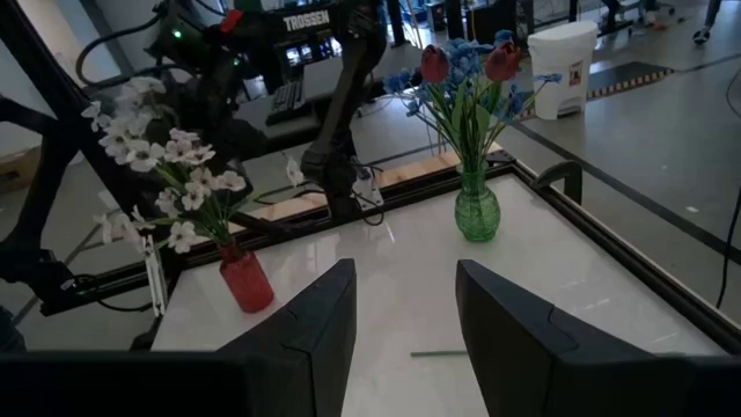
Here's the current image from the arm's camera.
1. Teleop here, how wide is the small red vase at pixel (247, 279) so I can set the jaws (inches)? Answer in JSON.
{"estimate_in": 2.3}
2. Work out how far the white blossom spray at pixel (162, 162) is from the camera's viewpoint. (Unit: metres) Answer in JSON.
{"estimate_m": 0.454}
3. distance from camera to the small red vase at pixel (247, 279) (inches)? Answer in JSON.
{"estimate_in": 23.3}
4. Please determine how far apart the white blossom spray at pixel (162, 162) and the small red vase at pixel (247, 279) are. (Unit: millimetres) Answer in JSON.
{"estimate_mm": 226}
